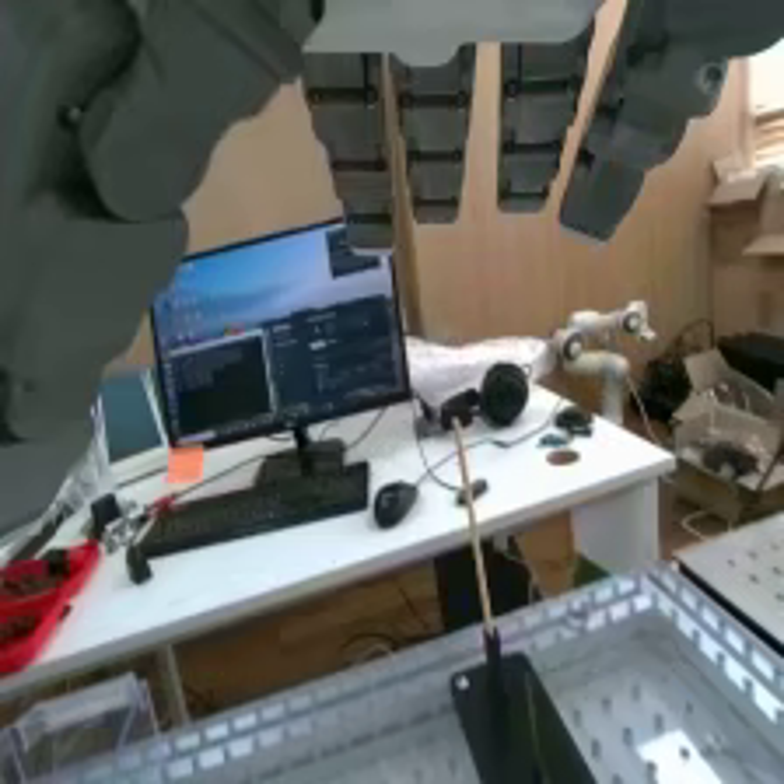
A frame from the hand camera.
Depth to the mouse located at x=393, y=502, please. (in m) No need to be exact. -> From the viewpoint of this photo, the mouse located at x=393, y=502 is 0.81 metres away.
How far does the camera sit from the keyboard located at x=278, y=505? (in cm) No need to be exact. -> The z-distance from the camera to the keyboard located at x=278, y=505 is 92 centimetres.
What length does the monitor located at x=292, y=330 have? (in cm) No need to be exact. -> End to end, the monitor located at x=292, y=330 spans about 53 centimetres.
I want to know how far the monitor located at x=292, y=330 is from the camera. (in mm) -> The monitor located at x=292, y=330 appears at a camera distance of 1056 millimetres.
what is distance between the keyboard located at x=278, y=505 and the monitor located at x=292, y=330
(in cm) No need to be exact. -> The distance separating the keyboard located at x=278, y=505 and the monitor located at x=292, y=330 is roughly 30 centimetres.
